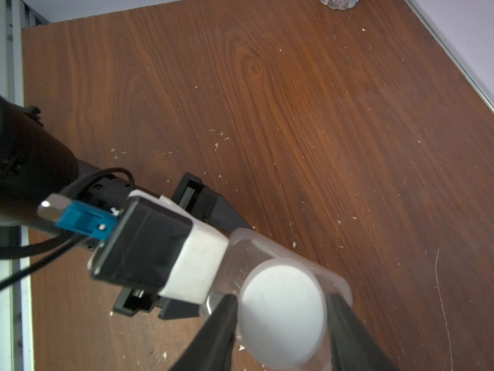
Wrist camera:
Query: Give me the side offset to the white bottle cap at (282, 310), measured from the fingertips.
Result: right 0.3 cm
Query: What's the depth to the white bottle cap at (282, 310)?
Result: 8.9 cm
